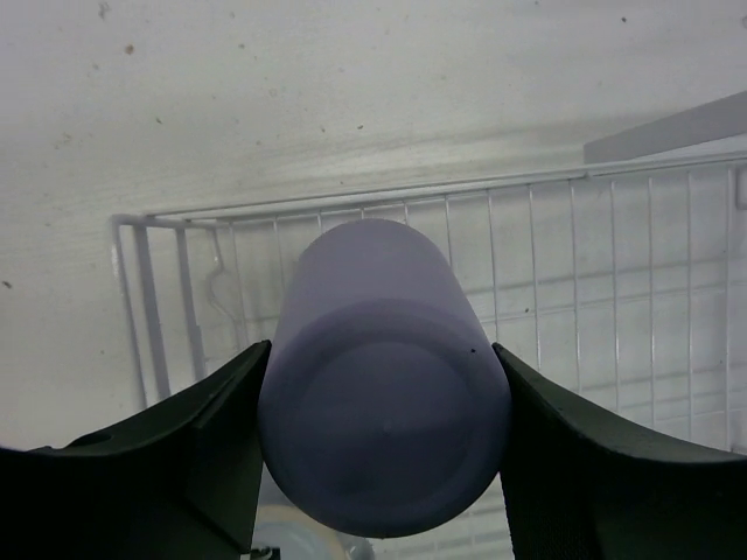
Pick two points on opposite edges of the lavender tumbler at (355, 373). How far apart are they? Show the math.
Physical size ~ 5.9 cm
Endpoints: (270, 353), (510, 411)
Size in the image = sqrt((510 - 270)**2 + (411 - 353)**2) = 247 px
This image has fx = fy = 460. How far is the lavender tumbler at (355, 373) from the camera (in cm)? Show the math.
Distance = focal length * physical size / size in the image = 460 * 5.9 / 247 = 11.0 cm
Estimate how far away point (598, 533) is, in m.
0.069
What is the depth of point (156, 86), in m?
0.298
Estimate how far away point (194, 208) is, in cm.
30.9
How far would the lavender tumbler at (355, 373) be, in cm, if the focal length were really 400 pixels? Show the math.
Distance = focal length * physical size / size in the image = 400 * 5.9 / 247 = 9.6 cm
